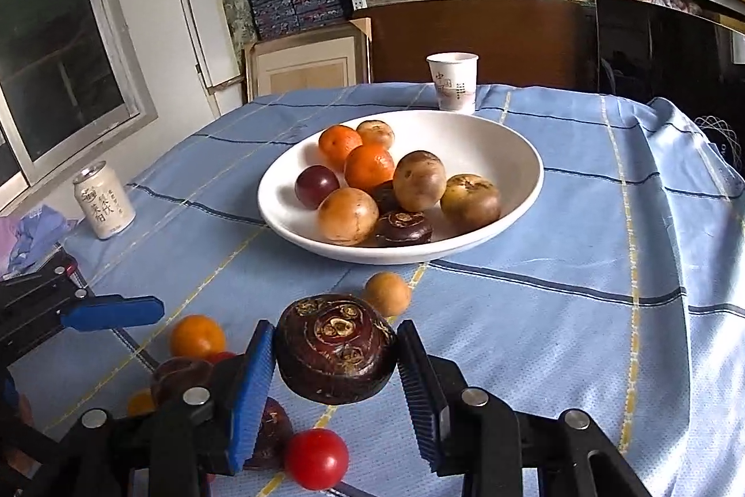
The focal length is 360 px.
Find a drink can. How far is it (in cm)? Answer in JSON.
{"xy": [103, 200], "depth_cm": 37.0}
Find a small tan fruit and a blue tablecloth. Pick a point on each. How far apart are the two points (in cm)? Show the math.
Small tan fruit: pixel (387, 294), depth ≈ 20.8 cm
Blue tablecloth: pixel (595, 308), depth ≈ 18.1 cm
Offset in the image plane ≈ 13.6 cm
Depth offset = 20.8 - 18.1 = 2.7 cm
Straight-line distance = √(offset in the image plane² + depth offset²) = √(13.6² + 2.7²) = 13.9 cm
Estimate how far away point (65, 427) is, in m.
0.179
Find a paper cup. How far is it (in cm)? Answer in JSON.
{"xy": [452, 81], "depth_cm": 43.1}
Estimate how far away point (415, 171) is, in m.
0.237
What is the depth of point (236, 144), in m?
0.542
